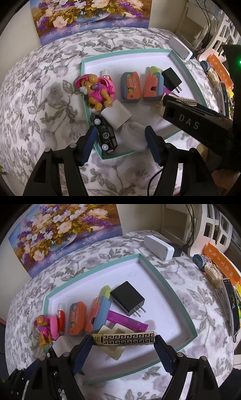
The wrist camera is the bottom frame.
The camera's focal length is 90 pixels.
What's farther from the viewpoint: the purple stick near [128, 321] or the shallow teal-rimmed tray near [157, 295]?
shallow teal-rimmed tray
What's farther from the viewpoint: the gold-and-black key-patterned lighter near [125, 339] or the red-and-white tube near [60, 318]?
red-and-white tube
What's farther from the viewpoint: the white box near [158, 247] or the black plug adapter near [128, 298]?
white box
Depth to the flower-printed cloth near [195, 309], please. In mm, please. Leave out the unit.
161
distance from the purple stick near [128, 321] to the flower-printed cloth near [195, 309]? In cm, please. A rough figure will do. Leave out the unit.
16
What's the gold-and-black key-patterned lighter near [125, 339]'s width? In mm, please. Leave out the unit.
16
